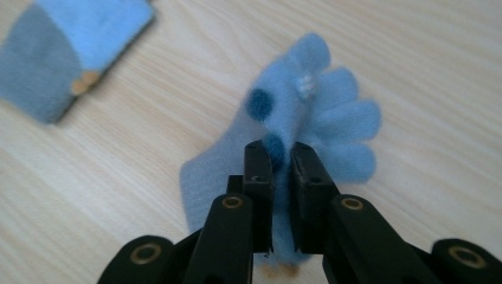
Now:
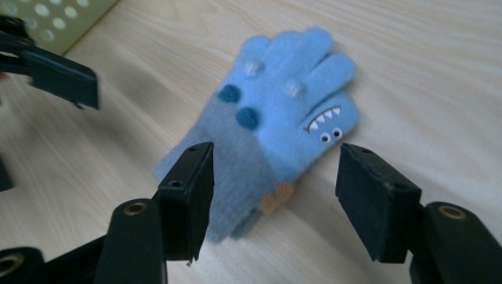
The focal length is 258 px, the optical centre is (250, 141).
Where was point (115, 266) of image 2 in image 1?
on the gripper
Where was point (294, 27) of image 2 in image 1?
out of view
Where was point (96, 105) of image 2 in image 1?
moved
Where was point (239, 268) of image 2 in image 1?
[55, 152]
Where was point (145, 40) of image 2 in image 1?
out of view
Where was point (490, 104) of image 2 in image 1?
[248, 25]
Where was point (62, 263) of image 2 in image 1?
on the gripper
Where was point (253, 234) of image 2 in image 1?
[68, 126]
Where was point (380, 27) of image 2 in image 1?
out of view
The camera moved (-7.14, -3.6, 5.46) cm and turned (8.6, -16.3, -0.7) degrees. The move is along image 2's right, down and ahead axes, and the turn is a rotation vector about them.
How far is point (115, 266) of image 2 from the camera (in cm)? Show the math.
Same point in image 1: it moves with the camera, so can't triangulate
Depth ≈ 4.8 cm
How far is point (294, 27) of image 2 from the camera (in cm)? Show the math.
Same point in image 1: out of view, so can't triangulate
Depth ≈ 18.6 cm
